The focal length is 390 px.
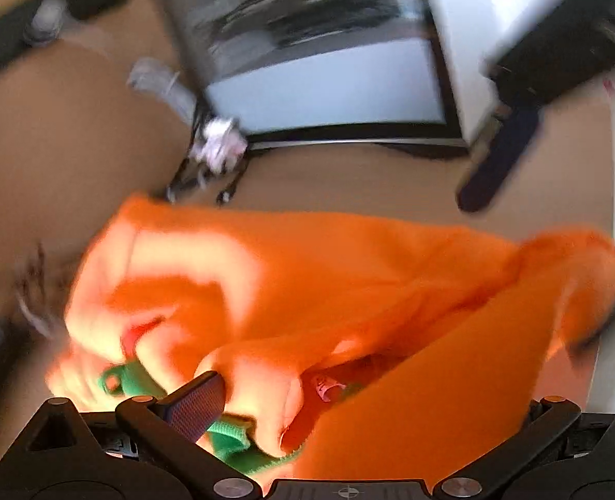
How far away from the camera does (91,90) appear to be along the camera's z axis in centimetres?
45.9

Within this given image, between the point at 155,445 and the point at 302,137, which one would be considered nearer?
the point at 155,445

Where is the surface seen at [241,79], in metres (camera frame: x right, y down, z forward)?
(-0.091, -0.226, 0.479)

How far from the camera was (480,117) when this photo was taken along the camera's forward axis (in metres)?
0.350

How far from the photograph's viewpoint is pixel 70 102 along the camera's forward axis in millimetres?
439

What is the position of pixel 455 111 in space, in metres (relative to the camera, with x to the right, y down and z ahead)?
(0.134, -0.132, 0.330)

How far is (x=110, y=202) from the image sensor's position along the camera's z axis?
19.87 inches

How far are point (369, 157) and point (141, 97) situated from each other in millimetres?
361

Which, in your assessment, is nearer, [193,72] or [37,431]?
[37,431]

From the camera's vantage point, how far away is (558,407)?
7.6 centimetres

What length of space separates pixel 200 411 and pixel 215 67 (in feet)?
1.658

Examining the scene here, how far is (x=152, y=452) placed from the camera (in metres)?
0.072

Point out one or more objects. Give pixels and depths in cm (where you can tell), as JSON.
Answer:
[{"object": "monitor", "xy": [335, 75], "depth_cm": 39.7}, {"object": "orange garment", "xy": [324, 271]}, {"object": "tan desk", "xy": [35, 147], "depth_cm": 41.4}]

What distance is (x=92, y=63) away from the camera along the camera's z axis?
45.0 cm

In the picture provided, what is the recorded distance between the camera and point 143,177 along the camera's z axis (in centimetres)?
53.7

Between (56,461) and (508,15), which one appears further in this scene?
(508,15)

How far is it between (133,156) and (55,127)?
0.439 ft

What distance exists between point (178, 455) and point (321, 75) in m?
0.416
